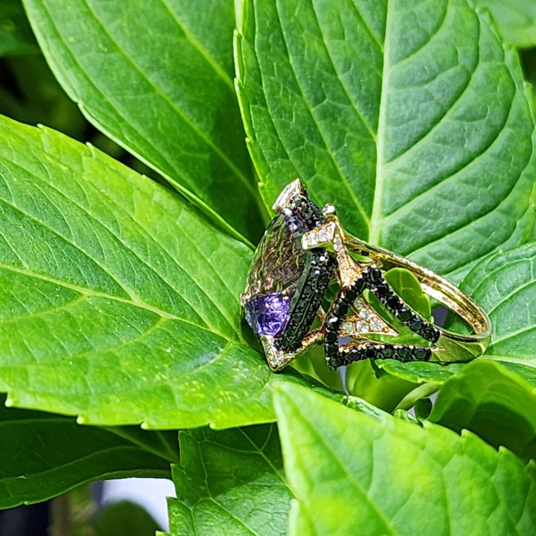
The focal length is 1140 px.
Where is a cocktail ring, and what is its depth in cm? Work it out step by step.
Position in the image: (350, 311)
Opposite edges: (254, 258), (483, 350)
Apparent span = sqrt((483 - 254)^2 + (350 - 258)^2) = 247 px
Physical span: about 2.5 cm
Distance from the camera = focal length * physical span / apparent span = 1140 * 2.5 / 247 = 11.5 cm
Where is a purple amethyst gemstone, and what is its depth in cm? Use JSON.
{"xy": [268, 314], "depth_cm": 11.3}
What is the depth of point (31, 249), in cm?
9.9
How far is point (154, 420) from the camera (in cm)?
9.3
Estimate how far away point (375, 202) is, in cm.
12.4
